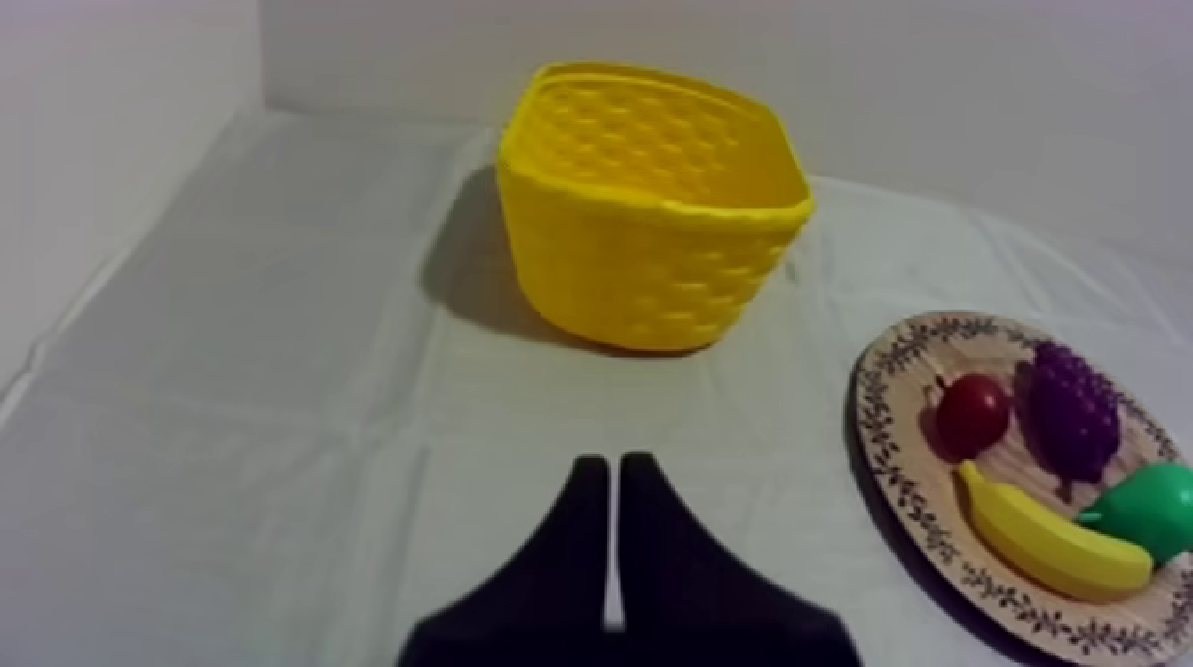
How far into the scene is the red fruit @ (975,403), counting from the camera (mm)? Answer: 381 millimetres or so.
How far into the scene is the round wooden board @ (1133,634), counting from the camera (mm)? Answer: 284 millimetres or so.
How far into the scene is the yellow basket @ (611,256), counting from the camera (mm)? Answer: 376 millimetres or so.
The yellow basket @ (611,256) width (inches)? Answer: Just about 7 inches.
